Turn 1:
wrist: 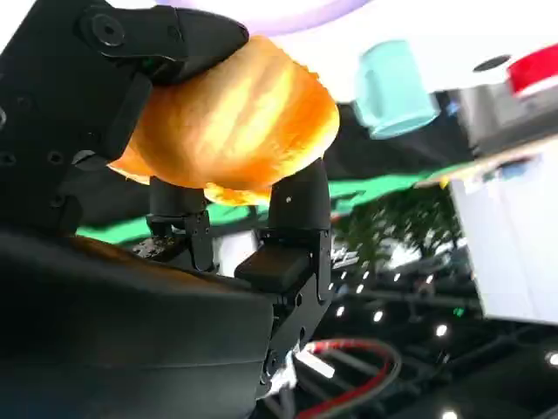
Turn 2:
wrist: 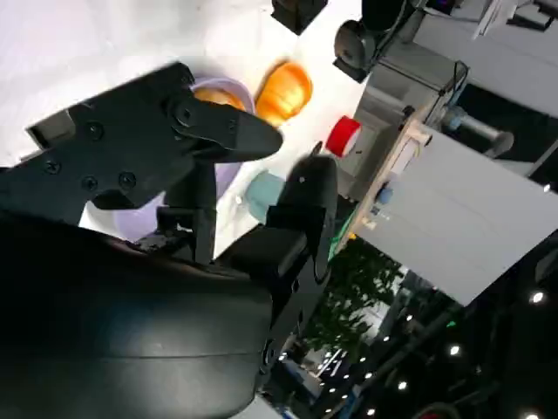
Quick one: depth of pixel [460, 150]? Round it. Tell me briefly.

The scene depth at pixel [460, 150] is 2.2 metres.

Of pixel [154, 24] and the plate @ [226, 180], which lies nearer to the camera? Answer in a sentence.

The nearer to the camera, of pixel [154, 24] and the plate @ [226, 180], is pixel [154, 24].

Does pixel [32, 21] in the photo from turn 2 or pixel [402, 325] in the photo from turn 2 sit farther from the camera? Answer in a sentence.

As for pixel [32, 21] in the photo from turn 2 and pixel [402, 325] in the photo from turn 2, the farther away is pixel [402, 325] in the photo from turn 2.

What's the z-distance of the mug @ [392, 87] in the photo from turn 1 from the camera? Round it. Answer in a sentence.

The mug @ [392, 87] in the photo from turn 1 lies at roughly 0.4 metres from the camera.

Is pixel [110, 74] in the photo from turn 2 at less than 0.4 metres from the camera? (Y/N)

Y

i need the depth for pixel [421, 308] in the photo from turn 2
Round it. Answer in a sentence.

Pixel [421, 308] in the photo from turn 2 is at a depth of 4.6 metres.

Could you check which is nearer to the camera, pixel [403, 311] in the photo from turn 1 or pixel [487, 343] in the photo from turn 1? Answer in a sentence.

Between pixel [487, 343] in the photo from turn 1 and pixel [403, 311] in the photo from turn 1, the nearer to the camera turns out to be pixel [487, 343] in the photo from turn 1.

